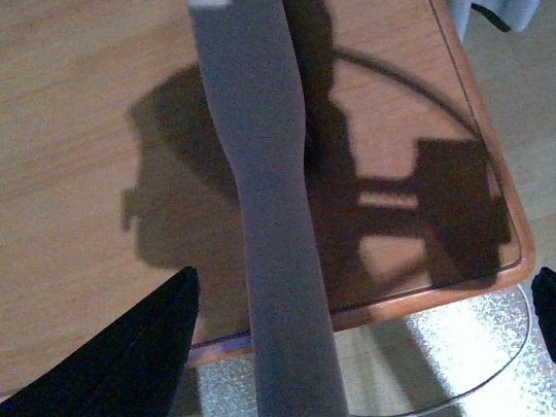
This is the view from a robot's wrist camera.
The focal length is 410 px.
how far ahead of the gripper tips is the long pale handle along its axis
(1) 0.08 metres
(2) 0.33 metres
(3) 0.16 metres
1
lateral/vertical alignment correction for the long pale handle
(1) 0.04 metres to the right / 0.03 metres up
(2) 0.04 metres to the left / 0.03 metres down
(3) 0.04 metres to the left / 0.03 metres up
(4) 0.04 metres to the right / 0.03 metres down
3
